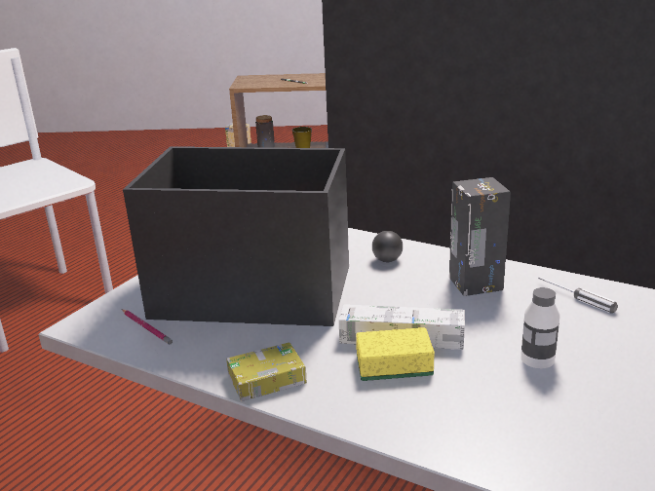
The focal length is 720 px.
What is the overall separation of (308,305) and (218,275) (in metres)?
0.143

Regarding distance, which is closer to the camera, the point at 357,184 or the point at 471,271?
the point at 471,271

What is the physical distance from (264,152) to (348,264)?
245 mm

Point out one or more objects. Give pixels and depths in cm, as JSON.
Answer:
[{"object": "ball", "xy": [387, 246], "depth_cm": 125.9}, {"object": "bottle", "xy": [540, 329], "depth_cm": 95.8}, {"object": "box", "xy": [266, 371], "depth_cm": 96.2}]

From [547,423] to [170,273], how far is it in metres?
0.587

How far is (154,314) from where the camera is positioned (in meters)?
1.146

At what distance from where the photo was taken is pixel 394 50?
1.615 m

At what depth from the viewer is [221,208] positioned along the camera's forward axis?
1.047 meters

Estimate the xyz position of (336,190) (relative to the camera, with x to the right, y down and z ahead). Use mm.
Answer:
(14, -84, 1103)

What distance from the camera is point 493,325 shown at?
1087 millimetres

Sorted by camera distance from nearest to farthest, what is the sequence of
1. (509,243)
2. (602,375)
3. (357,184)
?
(602,375) < (509,243) < (357,184)

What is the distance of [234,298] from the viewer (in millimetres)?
1111

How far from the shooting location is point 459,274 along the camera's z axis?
1176 millimetres

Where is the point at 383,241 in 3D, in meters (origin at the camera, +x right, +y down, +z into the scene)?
(0.098, -0.008, 1.262)

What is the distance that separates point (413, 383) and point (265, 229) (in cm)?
30.5

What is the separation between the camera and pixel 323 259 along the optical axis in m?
1.059

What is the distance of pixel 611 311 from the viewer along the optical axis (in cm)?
109.6
